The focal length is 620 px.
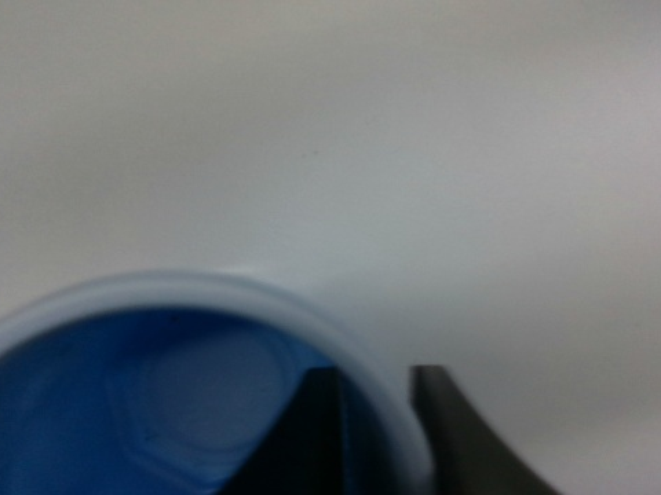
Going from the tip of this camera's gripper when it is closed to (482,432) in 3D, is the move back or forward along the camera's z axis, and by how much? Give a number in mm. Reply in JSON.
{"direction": "back", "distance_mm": 30}

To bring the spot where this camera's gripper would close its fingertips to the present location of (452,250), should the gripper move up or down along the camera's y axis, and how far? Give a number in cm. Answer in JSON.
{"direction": "up", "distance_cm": 3.2}

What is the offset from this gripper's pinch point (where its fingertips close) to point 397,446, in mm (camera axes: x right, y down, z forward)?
(6, 16, 34)

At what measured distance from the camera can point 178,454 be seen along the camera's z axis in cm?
15.7

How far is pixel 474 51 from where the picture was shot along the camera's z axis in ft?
0.500

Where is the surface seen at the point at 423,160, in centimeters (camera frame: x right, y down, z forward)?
(2.3, -2.2, 15.4)

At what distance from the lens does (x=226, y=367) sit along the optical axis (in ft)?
0.507

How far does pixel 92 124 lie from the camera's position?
0.161 metres

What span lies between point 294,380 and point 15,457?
0.228 ft

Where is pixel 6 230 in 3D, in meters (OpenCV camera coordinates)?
(-0.084, -0.004, 0.164)

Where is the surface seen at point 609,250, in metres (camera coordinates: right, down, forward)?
(0.068, 0.001, 0.151)

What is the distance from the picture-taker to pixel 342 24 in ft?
0.508

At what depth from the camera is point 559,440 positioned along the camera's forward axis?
0.500 ft

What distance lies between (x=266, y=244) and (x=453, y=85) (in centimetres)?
6.1

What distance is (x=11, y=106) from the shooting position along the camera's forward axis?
6.43 inches

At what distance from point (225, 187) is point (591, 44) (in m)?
0.096

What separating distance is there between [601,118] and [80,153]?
13.0 cm

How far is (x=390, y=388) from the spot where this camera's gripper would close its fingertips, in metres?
0.037

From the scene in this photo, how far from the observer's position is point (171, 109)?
0.159 m

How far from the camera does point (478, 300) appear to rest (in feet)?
0.503

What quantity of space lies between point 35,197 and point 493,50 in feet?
0.398

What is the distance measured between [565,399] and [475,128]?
7.0 centimetres
